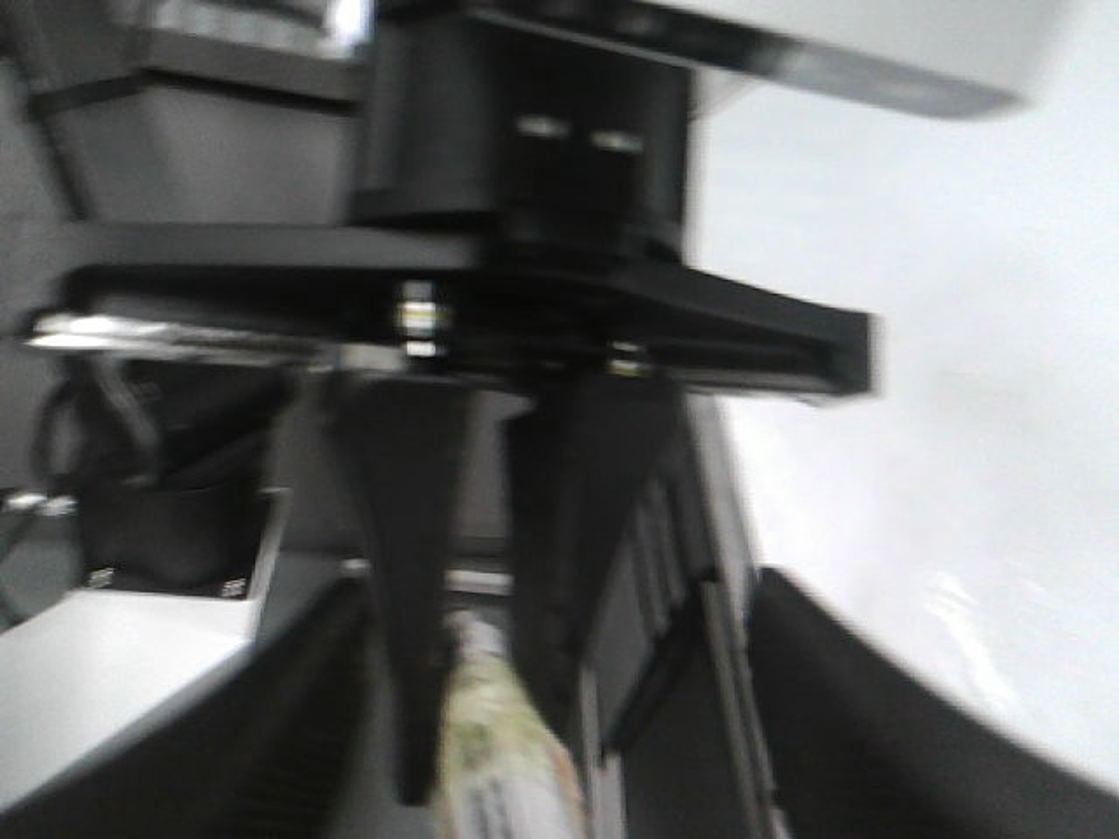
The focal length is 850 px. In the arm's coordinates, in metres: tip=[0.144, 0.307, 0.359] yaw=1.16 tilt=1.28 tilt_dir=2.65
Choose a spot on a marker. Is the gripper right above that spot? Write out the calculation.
Marker: at (499, 754)
Going straight down, the gripper lands at: (548, 695)
Gap right in the image ≈ -0.007 m
Gap up in the image ≈ -0.011 m
Image right, in the arm's axes = (cos(yaw), sin(yaw)) = (cos(1.16), sin(1.16)) = (0.399, 0.917)
Image up, in the arm's axes = (-sin(yaw), cos(yaw)) = (-0.917, 0.399)
Move = gap right * image right + gap up * image up = -0.007 * (0.399, 0.917) + (-0.011) * (-0.917, 0.399) = (0.007, -0.011) m
New position = tip + move = (0.144, 0.307) + (0.007, -0.011) = (0.151, 0.296) m
Distance to move = sqrt(0.007^2 + (-0.011)^2) = 0.013 m
Lined up (within 0.02 m)? 0.013 < 0.02, so yes
